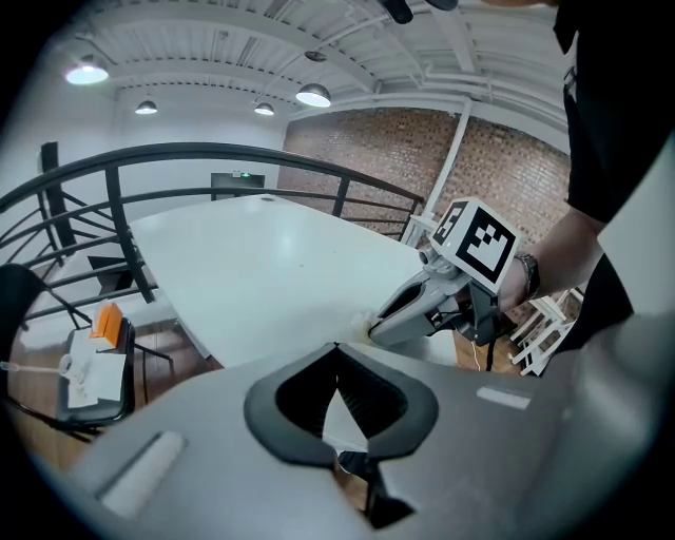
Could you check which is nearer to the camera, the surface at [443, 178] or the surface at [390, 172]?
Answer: The surface at [443, 178]
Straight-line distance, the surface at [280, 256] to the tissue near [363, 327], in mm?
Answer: 208 millimetres
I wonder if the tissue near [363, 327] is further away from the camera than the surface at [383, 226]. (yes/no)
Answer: No
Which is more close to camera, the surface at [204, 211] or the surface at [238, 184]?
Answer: The surface at [204, 211]
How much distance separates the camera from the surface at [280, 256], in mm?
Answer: 305 millimetres
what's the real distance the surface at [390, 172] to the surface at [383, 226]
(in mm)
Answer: 939 millimetres
